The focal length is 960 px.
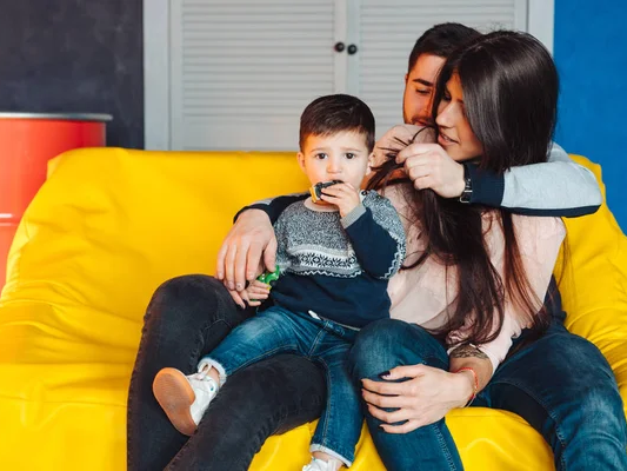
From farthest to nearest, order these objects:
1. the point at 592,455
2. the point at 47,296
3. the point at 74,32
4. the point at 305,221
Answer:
the point at 74,32 → the point at 47,296 → the point at 305,221 → the point at 592,455

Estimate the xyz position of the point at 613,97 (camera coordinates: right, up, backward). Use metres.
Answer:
(1.03, 0.47, -3.29)

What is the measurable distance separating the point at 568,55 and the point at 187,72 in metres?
1.34

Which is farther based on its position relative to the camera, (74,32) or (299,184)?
(74,32)

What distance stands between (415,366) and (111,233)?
1.02 metres

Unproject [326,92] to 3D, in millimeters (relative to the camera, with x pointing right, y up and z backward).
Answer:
(46, 507, -3412)

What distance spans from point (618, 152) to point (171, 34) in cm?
162

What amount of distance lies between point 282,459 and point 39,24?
7.70ft

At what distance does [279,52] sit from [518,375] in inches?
81.6

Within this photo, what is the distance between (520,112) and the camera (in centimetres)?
168

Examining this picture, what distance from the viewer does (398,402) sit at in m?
1.44

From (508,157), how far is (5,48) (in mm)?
2329

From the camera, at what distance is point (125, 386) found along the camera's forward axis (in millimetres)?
1698

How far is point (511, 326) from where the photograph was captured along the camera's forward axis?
5.42 feet

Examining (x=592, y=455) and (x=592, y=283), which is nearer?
(x=592, y=455)

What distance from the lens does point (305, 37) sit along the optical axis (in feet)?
11.2

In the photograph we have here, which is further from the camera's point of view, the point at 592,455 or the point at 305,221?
the point at 305,221

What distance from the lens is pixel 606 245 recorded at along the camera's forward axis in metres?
2.19

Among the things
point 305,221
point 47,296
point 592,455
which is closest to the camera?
point 592,455

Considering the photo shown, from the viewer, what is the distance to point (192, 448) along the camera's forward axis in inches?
54.0

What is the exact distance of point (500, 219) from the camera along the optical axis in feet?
5.57

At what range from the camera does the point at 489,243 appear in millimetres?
1700

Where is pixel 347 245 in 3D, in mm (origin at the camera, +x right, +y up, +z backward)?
(59, -17, -1670)
